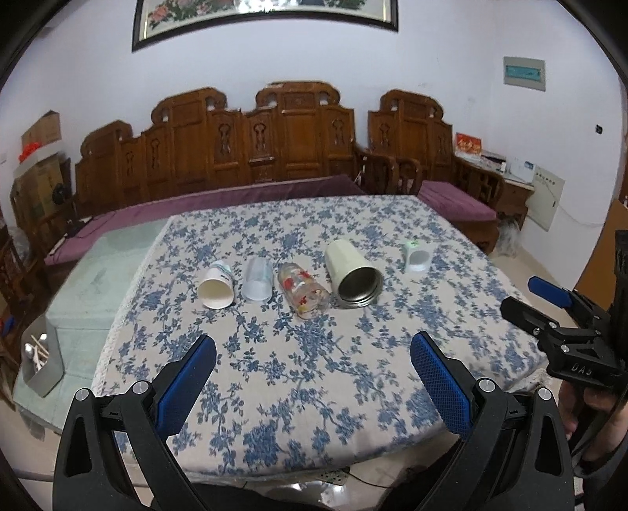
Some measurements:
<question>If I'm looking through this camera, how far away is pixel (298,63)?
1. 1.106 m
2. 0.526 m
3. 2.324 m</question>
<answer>1</answer>
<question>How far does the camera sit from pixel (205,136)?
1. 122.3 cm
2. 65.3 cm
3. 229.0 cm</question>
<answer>1</answer>
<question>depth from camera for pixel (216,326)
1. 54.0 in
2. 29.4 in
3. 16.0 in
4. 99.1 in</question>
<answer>3</answer>
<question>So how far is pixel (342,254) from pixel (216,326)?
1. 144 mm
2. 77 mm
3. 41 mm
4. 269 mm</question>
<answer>4</answer>
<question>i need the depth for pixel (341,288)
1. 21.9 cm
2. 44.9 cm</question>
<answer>2</answer>
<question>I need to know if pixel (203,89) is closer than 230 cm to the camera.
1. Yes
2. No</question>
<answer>1</answer>
